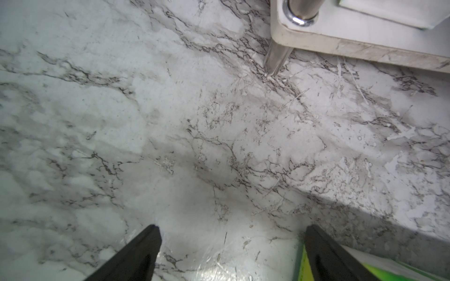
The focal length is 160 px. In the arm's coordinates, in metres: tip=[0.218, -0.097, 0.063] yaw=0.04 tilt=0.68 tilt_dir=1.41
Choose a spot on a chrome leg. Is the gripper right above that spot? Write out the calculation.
Chrome leg: at (279, 52)
Going straight down, the gripper lands at: (220, 211)
Offset right in the picture ≈ 0.054 m
Offset up in the picture ≈ 0.141 m
Picture right, in the arm's axes = (cos(yaw), sin(yaw)) = (cos(0.04), sin(0.04)) = (0.999, 0.040)
Picture up, in the arm's axes = (-sin(yaw), cos(yaw)) = (-0.040, 0.999)
Move = offset right × picture right + offset up × picture up = 0.054 × (0.999, 0.040) + 0.141 × (-0.040, 0.999) = (0.048, 0.143) m
Goal = tip + move = (0.218, -0.097) + (0.048, 0.143) = (0.266, 0.046) m
Length of the move = √(0.048² + 0.143²) = 0.151 m
Lined up (within 0.02 m)? 0.151 ≥ 0.02, so no
